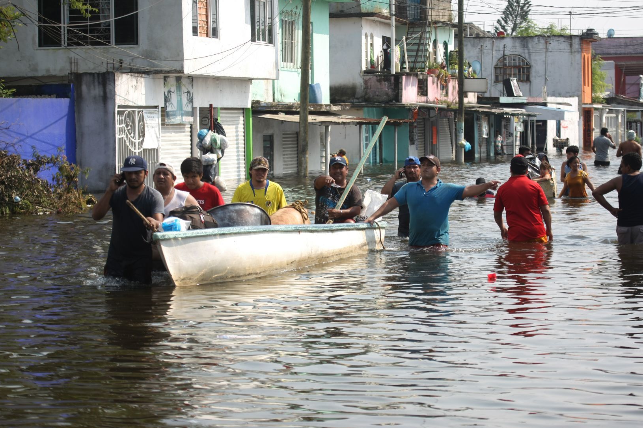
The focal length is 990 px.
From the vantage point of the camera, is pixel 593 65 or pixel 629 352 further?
pixel 593 65

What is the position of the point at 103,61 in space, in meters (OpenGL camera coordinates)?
(-5.60, 3.94, -25.52)

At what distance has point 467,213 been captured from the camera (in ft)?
68.7

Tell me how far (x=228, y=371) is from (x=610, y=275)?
20.4 ft

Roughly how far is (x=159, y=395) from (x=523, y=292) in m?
5.28

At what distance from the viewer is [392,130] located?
4475cm

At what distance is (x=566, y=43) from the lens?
66576 mm

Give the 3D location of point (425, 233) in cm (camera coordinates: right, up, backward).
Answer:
(130, -25, -1231)

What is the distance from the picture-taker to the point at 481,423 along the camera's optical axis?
18.8ft

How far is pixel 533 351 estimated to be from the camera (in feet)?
24.8

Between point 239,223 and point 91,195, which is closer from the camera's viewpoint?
point 239,223

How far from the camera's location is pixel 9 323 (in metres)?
8.84

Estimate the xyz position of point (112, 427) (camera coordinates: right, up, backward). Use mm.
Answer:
(-1194, -1221, -5670)

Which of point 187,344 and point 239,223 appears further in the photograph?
point 239,223

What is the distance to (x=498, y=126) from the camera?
5764cm

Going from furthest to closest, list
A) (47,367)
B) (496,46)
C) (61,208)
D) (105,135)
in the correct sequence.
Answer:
(496,46) > (105,135) > (61,208) > (47,367)

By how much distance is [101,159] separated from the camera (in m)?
24.4

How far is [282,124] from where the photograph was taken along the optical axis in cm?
3500

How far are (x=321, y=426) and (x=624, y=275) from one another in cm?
694

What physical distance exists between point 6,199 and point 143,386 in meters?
14.2

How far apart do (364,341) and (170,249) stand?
9.73ft

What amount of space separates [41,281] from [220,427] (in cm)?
633

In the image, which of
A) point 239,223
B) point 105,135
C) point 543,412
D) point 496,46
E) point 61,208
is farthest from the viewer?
point 496,46
